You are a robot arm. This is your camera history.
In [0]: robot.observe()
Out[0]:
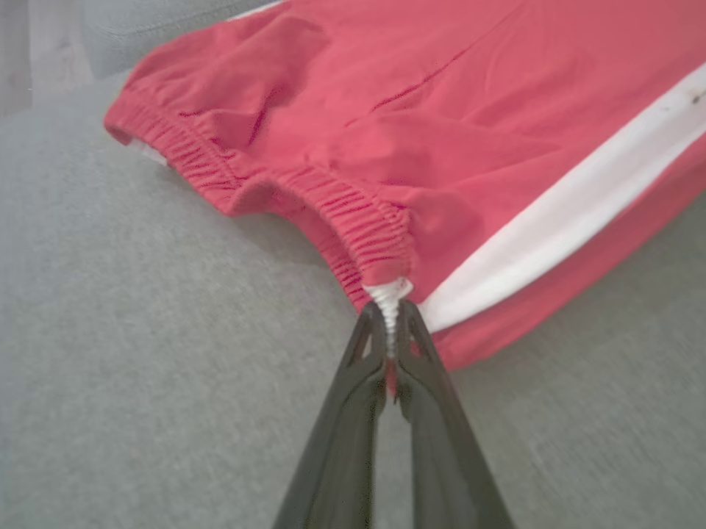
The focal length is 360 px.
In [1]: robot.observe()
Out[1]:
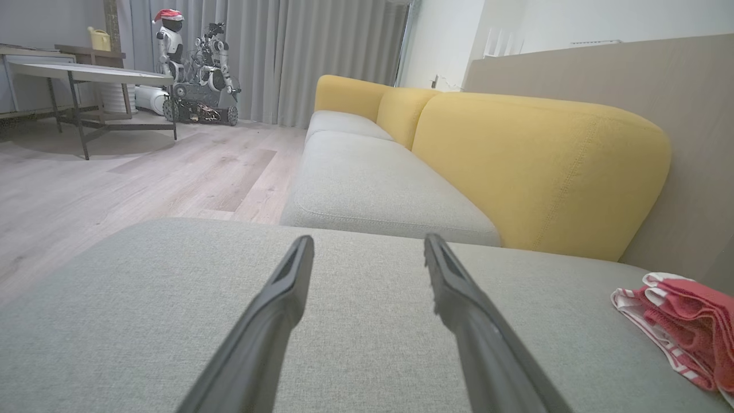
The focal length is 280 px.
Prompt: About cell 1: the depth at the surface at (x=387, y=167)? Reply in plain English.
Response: Seen from the camera, the surface at (x=387, y=167) lies at a depth of 981mm.

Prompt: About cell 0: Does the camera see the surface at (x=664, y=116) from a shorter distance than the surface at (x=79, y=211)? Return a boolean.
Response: True

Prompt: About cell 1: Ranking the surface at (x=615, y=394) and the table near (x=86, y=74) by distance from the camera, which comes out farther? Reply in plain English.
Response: Measured from the camera, the farther of the surface at (x=615, y=394) and the table near (x=86, y=74) is the table near (x=86, y=74).

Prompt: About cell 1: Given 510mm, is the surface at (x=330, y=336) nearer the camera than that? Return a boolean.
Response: True

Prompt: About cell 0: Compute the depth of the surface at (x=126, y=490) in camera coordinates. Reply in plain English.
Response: The surface at (x=126, y=490) lies at roughly 119mm from the camera.

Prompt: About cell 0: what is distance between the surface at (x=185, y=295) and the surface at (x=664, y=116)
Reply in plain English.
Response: In the real scene, the surface at (x=185, y=295) and the surface at (x=664, y=116) are separated by 189mm, point to point.

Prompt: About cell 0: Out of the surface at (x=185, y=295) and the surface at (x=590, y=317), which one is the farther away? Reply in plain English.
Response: Between the surface at (x=590, y=317) and the surface at (x=185, y=295), the one that lies farther from the camera is the surface at (x=185, y=295).

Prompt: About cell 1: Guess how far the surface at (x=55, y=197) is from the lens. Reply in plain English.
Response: Measured from the camera, the surface at (x=55, y=197) is 1087mm away.

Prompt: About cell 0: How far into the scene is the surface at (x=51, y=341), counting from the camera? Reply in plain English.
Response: The depth of the surface at (x=51, y=341) is 151mm.

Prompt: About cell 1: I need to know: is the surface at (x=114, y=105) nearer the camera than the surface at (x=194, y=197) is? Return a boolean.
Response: False

